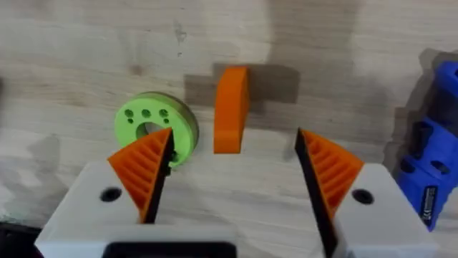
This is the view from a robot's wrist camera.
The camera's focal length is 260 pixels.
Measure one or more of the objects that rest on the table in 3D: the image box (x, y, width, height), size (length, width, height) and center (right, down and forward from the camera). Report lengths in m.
- orange plastic block: [214, 67, 35, 86]; [0.043, 0.022, 0.089]; [0.005, -0.023, 0.222] m
- green plastic ring: [114, 92, 84, 75]; [0.088, 0.070, 0.022]; [-0.075, -0.005, 0.285] m

